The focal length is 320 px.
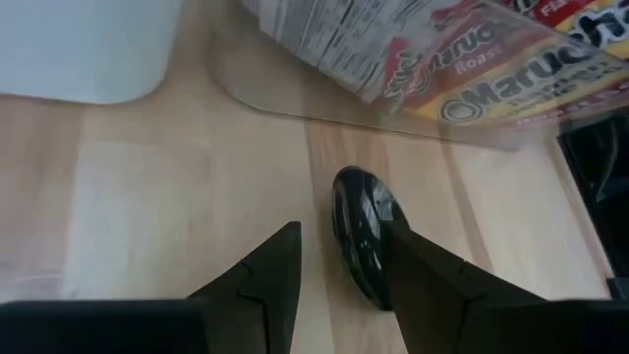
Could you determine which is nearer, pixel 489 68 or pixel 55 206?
pixel 55 206

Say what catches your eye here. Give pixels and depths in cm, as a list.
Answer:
- dark spoon [359, 236]: 11.5 cm

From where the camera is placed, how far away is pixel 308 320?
12.7 cm

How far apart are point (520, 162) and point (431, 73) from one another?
0.144 metres

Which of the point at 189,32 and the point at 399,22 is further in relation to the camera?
the point at 189,32

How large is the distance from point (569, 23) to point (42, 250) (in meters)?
0.198

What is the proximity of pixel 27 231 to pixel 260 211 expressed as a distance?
0.076 m

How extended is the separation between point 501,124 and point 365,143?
0.080 m

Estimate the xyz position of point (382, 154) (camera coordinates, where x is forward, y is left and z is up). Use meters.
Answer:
(0.175, -0.036, 0.014)

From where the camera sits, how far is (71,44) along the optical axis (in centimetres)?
8.8

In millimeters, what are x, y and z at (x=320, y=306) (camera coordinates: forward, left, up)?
(131, -2, -52)

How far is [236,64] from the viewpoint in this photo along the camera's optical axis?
0.148 m

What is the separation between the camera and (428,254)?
7.8 cm

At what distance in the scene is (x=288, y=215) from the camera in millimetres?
136

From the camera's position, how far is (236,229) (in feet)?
0.414

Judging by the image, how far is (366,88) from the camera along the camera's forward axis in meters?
0.146

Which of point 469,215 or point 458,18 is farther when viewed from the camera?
point 469,215

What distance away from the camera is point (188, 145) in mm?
129
